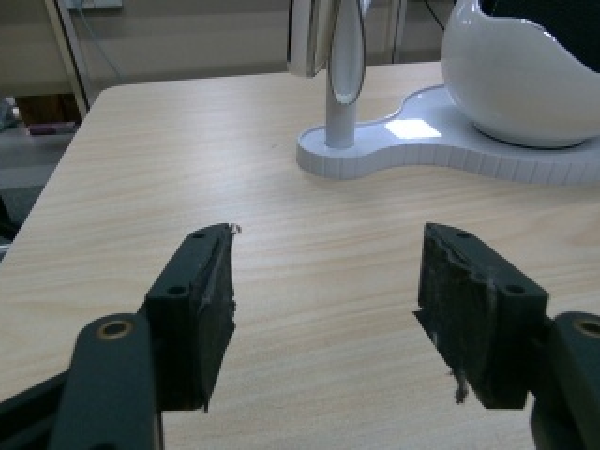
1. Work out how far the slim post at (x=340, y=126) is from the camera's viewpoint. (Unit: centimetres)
about 26.5 cm
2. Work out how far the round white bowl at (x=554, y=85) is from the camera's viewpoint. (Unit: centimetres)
about 22.0 cm
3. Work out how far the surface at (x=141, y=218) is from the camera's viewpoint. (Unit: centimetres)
about 22.6 cm
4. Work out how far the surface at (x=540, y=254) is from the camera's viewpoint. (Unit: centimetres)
about 20.1 cm
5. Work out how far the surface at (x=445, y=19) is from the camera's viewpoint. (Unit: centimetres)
about 149.3 cm
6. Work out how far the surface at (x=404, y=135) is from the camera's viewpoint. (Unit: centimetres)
about 28.1 cm
